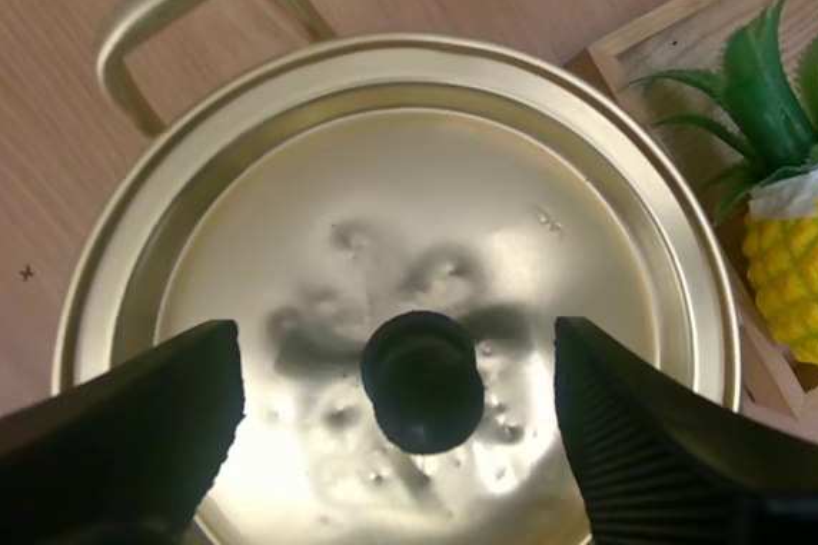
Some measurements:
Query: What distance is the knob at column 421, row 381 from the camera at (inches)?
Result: around 4.5 inches
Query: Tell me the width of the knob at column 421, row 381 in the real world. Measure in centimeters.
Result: around 2.4 centimeters
